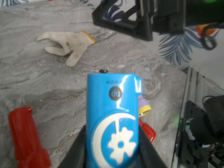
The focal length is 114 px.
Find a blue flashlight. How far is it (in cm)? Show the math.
Position in the image: (112, 112)
Opposite edges: (86, 123), (138, 125)
Size in the image = √((138 - 86)² + (125 - 123)²) = 52 px
Real size ≈ 3.3 cm
Depth = focal length · real size / size in the image = 114 · 3.3 / 52 = 7.2 cm
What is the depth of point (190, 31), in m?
0.481
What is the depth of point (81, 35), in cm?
43.5
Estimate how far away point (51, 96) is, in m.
0.284
